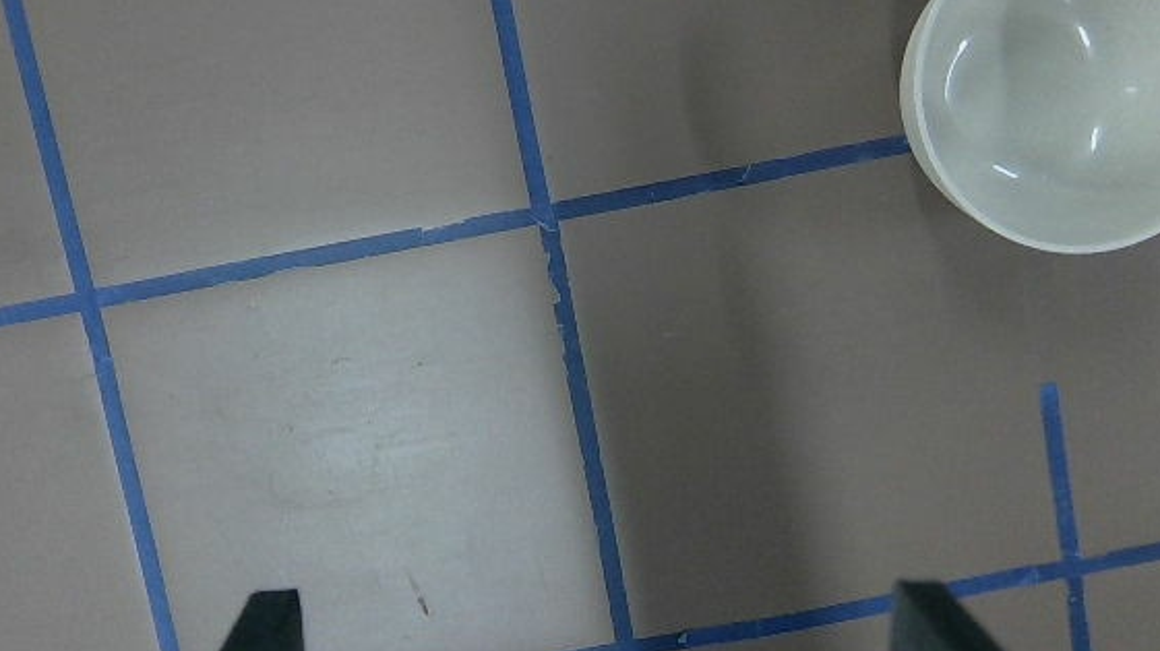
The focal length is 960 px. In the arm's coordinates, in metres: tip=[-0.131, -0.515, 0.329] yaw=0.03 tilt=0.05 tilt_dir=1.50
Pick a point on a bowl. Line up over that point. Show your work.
Bowl: pixel (1036, 67)
Where the gripper would land: (542, 331)
Gap right in the picture ~ 0.251 m
Gap up in the picture ~ 0.129 m
Picture right, in the arm's axes = (cos(yaw), sin(yaw)) = (cos(0.03), sin(0.03)) = (1.000, 0.030)
Picture up, in the arm's axes = (-sin(yaw), cos(yaw)) = (-0.030, 1.000)
Move = gap right * picture right + gap up * picture up = 0.251 * (1.000, 0.030) + 0.129 * (-0.030, 1.000) = (0.247, 0.137) m
Goal = tip + move = (-0.131, -0.515) + (0.247, 0.137) = (0.116, -0.378) m
Length of the move = sqrt(0.247**2 + 0.137**2) = 0.282 m
Lined up before moving (within 0.02 m)? 0.282 >= 0.02, so no
